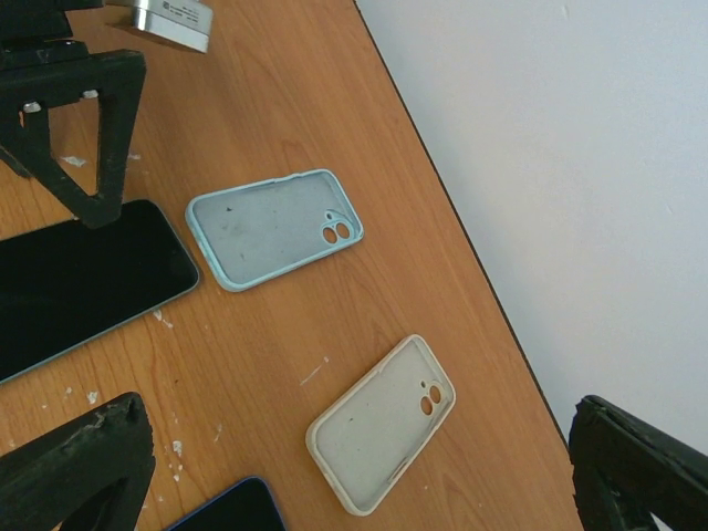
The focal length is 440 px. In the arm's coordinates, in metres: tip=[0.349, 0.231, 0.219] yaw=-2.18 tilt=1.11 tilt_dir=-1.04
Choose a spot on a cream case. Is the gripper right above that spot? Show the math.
Cream case: pixel (382, 426)
Spot straight below the gripper: (127, 450)
Gap right in the picture ≈ 0.183 m
Gap up in the picture ≈ 0.026 m
Picture right, in the arm's axes = (cos(yaw), sin(yaw)) = (cos(-2.18), sin(-2.18)) = (-0.572, -0.820)
Picture up, in the arm's axes = (-sin(yaw), cos(yaw)) = (0.820, -0.572)
Move = gap right × picture right + gap up × picture up = 0.183 × (-0.572, -0.820) + 0.026 × (0.820, -0.572) = (-0.083, -0.165) m
Target = tip + move = (0.349, 0.231) + (-0.083, -0.165) = (0.266, 0.066) m
Distance to move = √((-0.083)² + (-0.165)²) = 0.185 m
Lined up (within 0.02 m)? 0.185 ≥ 0.02, so no
